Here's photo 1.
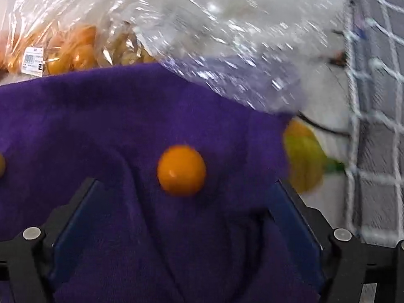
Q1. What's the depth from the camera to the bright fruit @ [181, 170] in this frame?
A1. approximately 156 mm

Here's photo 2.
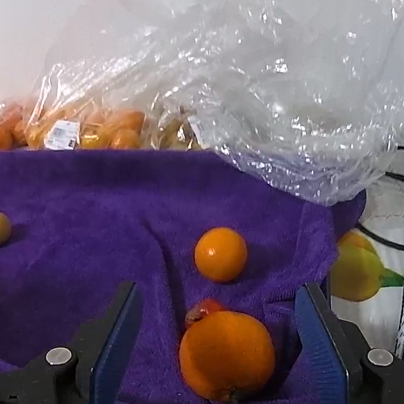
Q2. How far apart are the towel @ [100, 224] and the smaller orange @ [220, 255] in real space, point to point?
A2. approximately 114 mm

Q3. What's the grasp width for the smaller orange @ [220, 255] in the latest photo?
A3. approximately 32 mm

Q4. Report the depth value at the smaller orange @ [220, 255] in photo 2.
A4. approximately 196 mm

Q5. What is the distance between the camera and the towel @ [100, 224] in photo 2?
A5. approximately 259 mm

